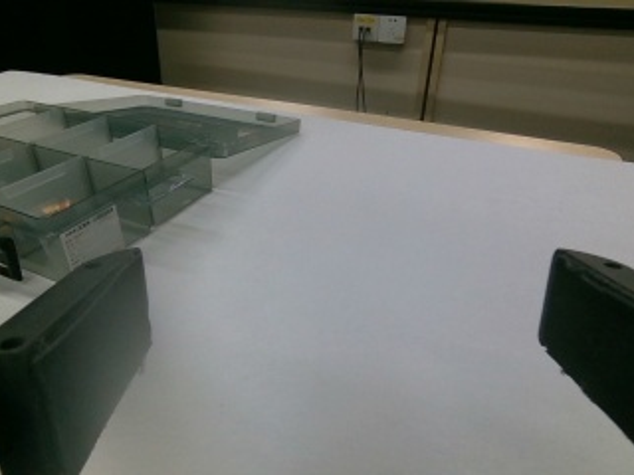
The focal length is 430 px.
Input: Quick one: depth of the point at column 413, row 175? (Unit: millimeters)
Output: 336 millimeters
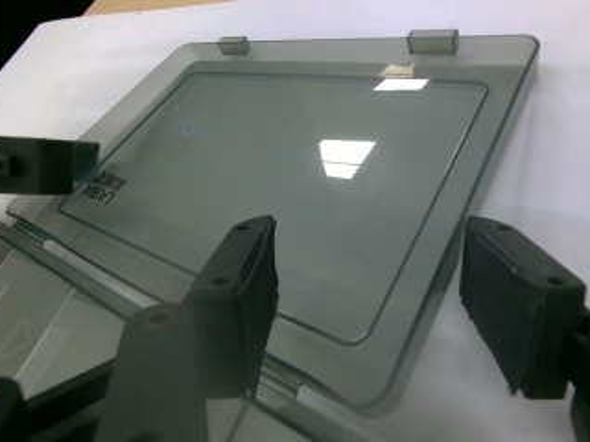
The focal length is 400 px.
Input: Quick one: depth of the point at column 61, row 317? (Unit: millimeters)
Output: 182 millimeters
